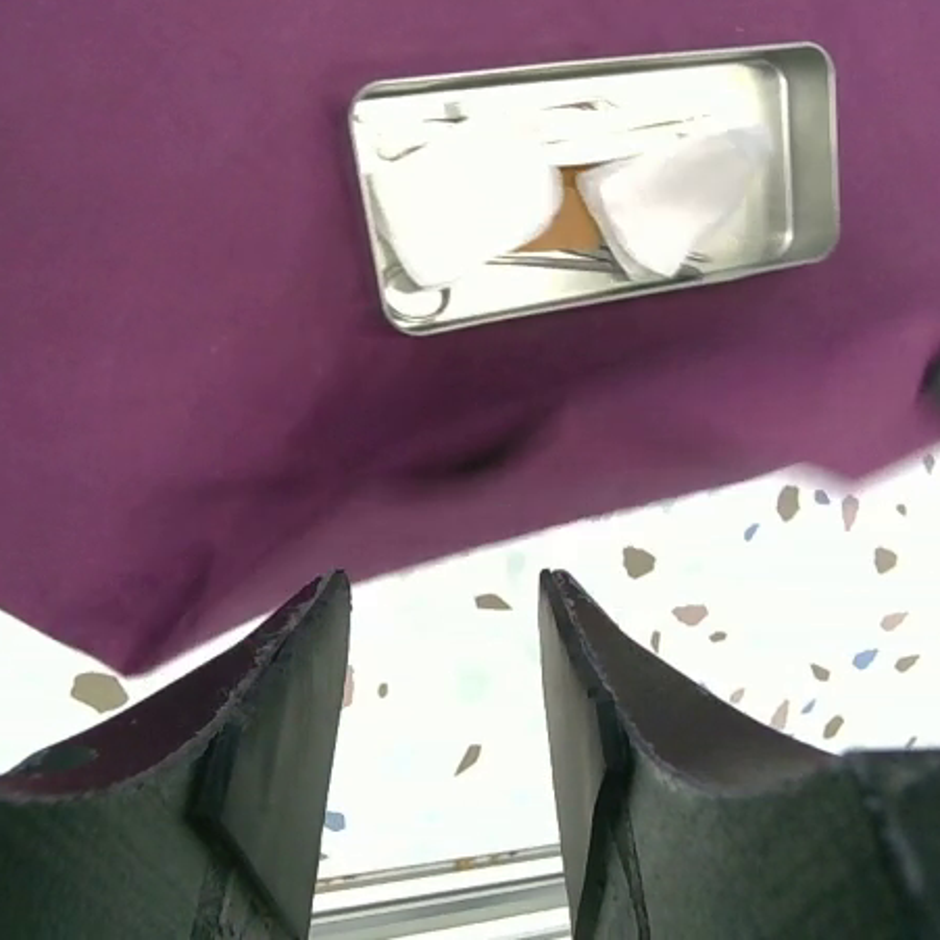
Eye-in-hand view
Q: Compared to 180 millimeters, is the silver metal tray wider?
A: No.
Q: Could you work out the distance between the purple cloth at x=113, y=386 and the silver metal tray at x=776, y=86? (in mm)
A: Approx. 301 millimeters.
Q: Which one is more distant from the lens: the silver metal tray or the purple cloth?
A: The silver metal tray.
